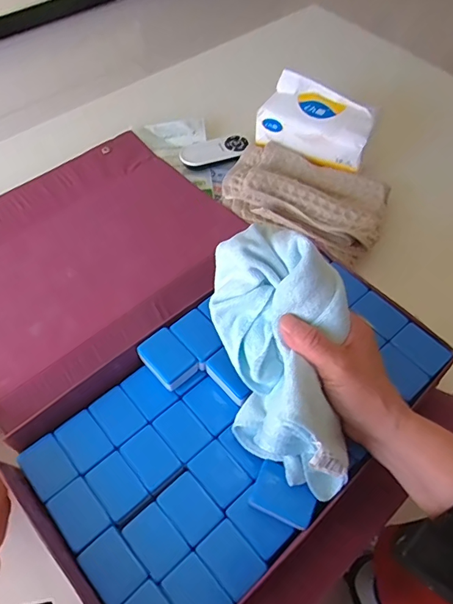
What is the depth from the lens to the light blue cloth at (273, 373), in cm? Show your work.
Opposite edges: (295, 231), (292, 486)
Physical size across the view ≈ 20.4 cm
Size in pixels = sqrt((295 - 292)^2 + (486 - 231)^2) = 255 px
Focal length ≈ 450 px
Depth = focal length * physical size / size in pixels = 450 * 20.4 / 255 = 36.0 cm
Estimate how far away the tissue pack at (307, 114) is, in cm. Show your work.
Opposite edges: (261, 106), (367, 142)
Physical size across the view ≈ 16.4 cm
Size in pixels = sqrt((367 - 261)^2 + (142 - 106)^2) = 112 px
Depth = focal length * physical size / size in pixels = 450 * 16.4 / 112 = 65.9 cm
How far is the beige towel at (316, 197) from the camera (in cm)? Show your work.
Opposite edges: (229, 169), (379, 236)
Physical size across the view ≈ 22.9 cm
Size in pixels = sqrt((379 - 229)^2 + (236 - 169)^2) = 164 px
Depth = focal length * physical size / size in pixels = 450 * 22.9 / 164 = 62.8 cm
